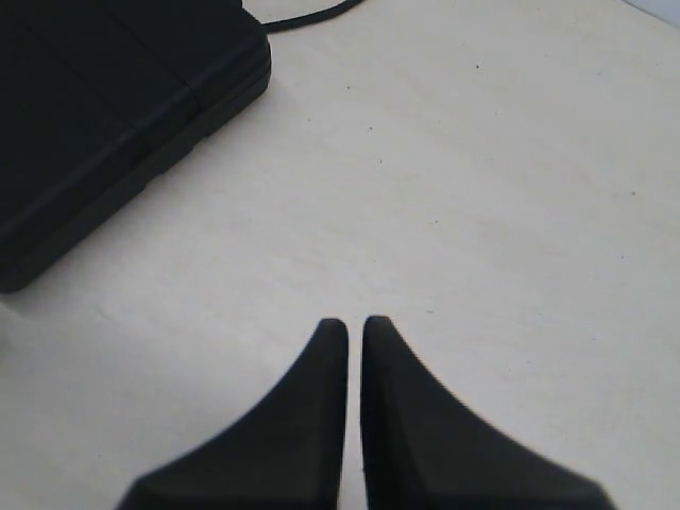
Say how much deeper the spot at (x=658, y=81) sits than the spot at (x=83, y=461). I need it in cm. 13.5
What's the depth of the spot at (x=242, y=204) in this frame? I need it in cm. 34.4
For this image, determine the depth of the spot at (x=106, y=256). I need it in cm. 32.2
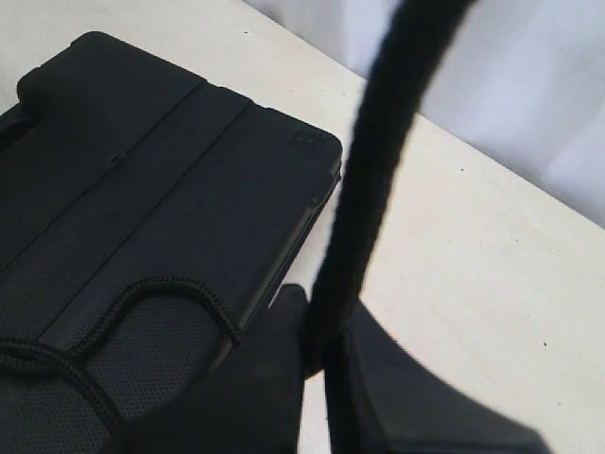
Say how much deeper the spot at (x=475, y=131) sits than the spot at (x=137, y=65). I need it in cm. 9.7
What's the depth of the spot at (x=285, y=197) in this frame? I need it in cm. 28.0
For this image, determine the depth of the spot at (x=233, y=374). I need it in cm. 7.4
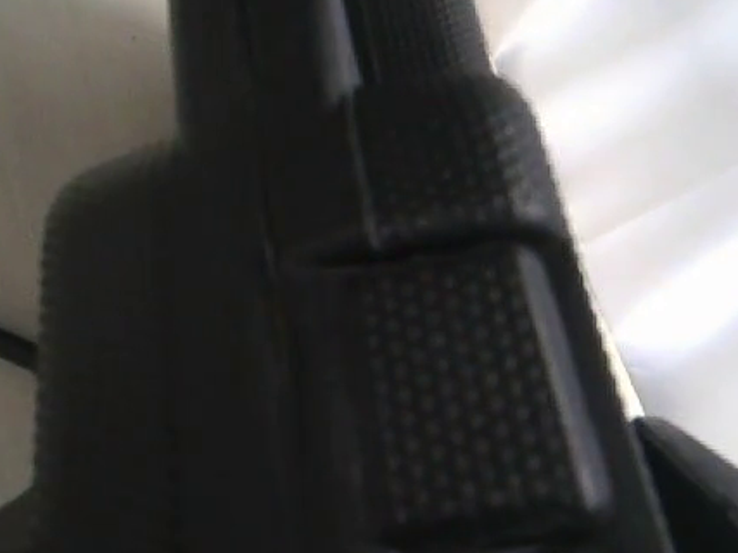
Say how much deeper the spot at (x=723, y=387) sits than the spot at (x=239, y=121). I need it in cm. 36.7
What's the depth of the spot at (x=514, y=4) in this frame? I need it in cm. 53.4
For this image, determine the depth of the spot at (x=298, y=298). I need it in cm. 8.0
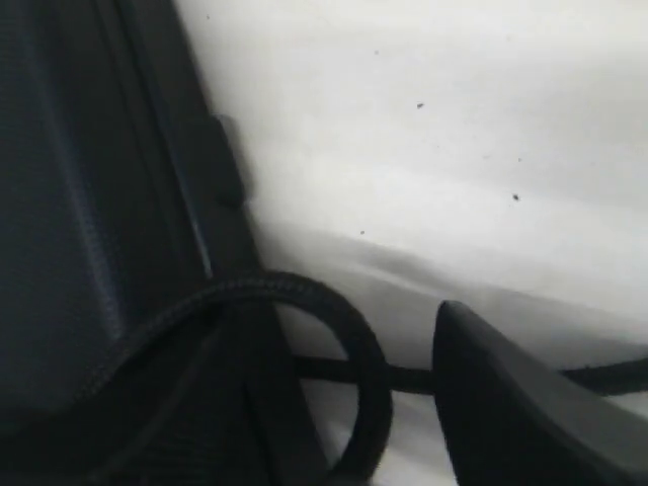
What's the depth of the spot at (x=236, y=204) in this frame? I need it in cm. 15.0
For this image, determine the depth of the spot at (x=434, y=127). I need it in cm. 13.4
